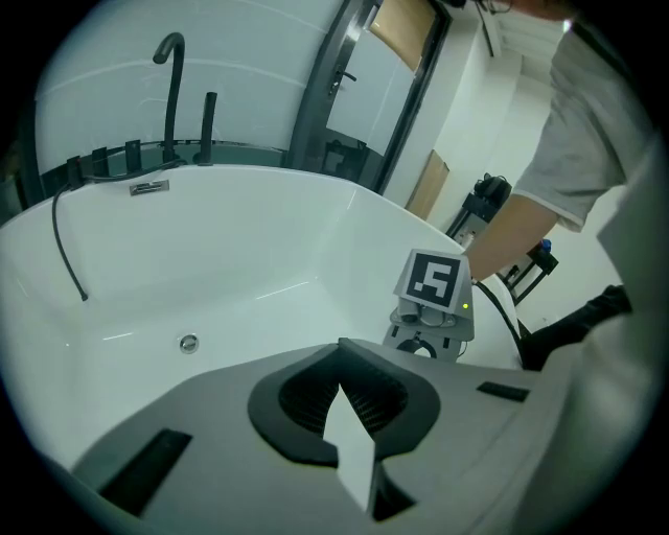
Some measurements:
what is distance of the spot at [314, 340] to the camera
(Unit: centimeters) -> 48.9 centimeters from the camera.
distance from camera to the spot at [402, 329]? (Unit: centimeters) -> Its depth is about 17.6 centimeters.
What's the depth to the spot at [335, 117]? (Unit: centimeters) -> Somewhere near 70.9 centimeters.
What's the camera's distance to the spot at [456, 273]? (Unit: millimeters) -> Around 131 millimeters.
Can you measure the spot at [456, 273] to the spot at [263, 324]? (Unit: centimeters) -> It comes to 52.5 centimeters.
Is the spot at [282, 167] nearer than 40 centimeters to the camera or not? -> No.
